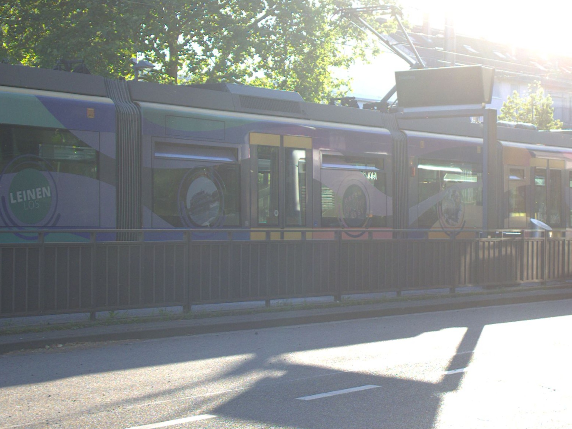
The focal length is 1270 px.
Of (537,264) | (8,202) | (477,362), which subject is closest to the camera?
(477,362)

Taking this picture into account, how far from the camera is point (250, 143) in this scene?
19217 mm

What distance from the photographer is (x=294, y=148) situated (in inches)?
786

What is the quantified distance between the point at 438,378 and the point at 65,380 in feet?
10.5

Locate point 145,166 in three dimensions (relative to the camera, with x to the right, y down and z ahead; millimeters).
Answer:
(-1934, -655, 17556)

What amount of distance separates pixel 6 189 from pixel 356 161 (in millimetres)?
10603

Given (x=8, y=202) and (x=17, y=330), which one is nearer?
(x=17, y=330)

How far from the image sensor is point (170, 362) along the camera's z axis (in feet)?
38.8

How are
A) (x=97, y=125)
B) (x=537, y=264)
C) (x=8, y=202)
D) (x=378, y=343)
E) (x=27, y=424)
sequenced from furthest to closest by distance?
(x=537, y=264), (x=97, y=125), (x=8, y=202), (x=378, y=343), (x=27, y=424)

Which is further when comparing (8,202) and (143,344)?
(8,202)

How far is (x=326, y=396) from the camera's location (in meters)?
9.99

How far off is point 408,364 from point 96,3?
28.6 meters

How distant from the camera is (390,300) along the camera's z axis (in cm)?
1750

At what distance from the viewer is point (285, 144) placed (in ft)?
65.2

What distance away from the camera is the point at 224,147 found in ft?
61.6

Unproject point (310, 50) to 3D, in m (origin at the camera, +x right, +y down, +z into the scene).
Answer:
(0.76, -5.08, 39.55)

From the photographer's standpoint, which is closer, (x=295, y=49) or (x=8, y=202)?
(x=8, y=202)

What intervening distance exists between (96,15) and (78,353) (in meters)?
27.8

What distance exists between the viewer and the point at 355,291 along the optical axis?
16859 mm

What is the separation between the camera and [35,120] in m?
16.1

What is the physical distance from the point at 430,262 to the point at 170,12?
19960 millimetres

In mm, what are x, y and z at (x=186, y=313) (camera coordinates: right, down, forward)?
(-1146, 1139, 14737)

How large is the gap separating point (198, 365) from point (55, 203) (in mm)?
5443
